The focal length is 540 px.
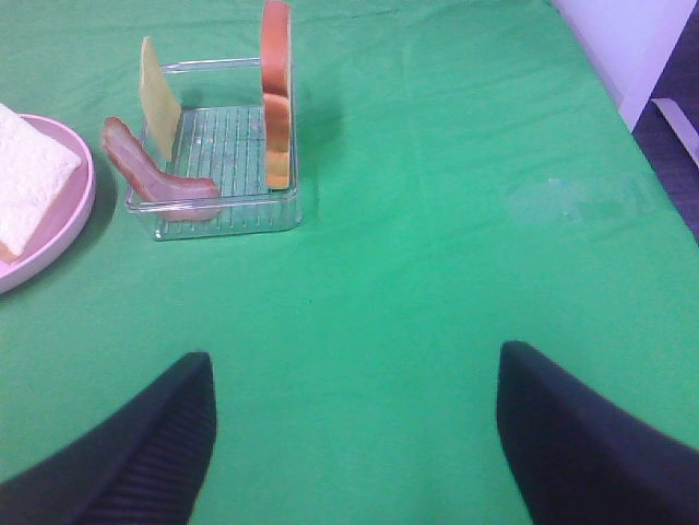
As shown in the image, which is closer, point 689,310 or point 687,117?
point 689,310

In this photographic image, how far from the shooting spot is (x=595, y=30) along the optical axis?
0.643m

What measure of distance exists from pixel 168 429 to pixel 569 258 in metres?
0.400

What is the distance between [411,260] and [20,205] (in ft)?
1.056

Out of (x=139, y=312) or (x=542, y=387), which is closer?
(x=542, y=387)

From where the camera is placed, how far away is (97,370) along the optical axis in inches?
15.13

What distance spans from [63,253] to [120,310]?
82 mm

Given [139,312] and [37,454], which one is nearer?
[37,454]

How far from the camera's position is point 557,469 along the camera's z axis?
3.66 inches

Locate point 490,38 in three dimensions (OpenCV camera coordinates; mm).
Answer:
(162, -235, 633)

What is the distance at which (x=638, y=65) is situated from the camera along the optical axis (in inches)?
23.63

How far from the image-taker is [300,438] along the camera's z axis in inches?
13.84

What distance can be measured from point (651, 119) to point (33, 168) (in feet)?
5.910

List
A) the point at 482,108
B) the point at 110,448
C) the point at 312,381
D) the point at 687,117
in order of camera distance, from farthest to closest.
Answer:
1. the point at 687,117
2. the point at 482,108
3. the point at 312,381
4. the point at 110,448

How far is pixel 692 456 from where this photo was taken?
75 millimetres

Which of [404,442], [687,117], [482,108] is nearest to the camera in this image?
[404,442]

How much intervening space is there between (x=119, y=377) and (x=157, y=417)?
0.325 metres

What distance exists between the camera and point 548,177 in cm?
49.1

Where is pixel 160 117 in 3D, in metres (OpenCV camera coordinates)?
(-0.174, -0.115, 0.504)

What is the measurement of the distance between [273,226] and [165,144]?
0.465ft

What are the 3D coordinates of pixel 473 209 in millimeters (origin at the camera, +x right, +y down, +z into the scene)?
(106, -29, 470)

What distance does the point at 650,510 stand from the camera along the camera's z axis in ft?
0.214

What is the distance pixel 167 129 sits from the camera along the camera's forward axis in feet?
1.704
